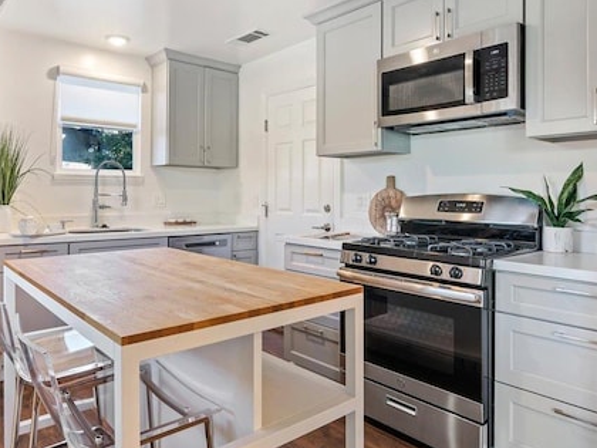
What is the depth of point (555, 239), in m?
2.232
